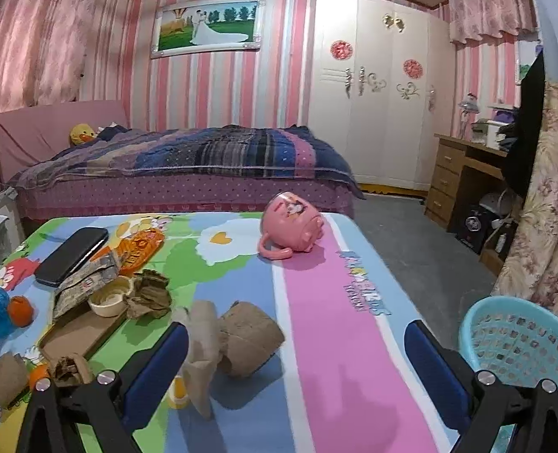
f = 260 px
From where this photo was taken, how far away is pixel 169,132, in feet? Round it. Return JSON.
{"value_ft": 8}
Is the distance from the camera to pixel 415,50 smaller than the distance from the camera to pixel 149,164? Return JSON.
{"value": false}
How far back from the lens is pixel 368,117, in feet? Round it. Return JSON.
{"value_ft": 7}
